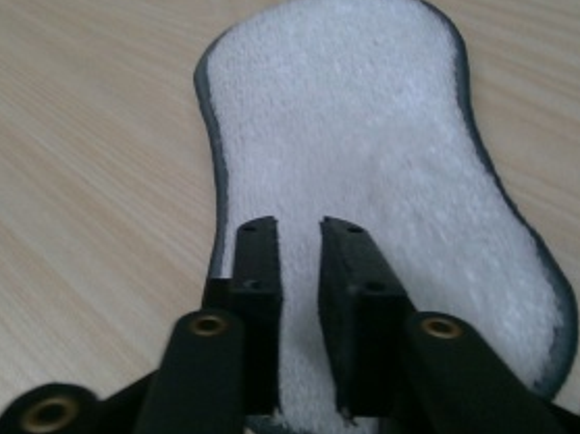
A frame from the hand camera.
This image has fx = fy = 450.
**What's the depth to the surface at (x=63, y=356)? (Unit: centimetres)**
13.7 cm.

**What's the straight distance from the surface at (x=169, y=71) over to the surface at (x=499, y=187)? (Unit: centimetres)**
Approximately 13.6 cm.

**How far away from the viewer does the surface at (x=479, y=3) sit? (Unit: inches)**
Its depth is about 7.6 in.

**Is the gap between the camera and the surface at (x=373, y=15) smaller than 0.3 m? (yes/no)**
Yes.

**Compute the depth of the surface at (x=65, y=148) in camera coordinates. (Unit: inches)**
Roughly 6.9 in from the viewpoint.

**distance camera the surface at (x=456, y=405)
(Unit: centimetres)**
Its depth is about 5.5 cm.

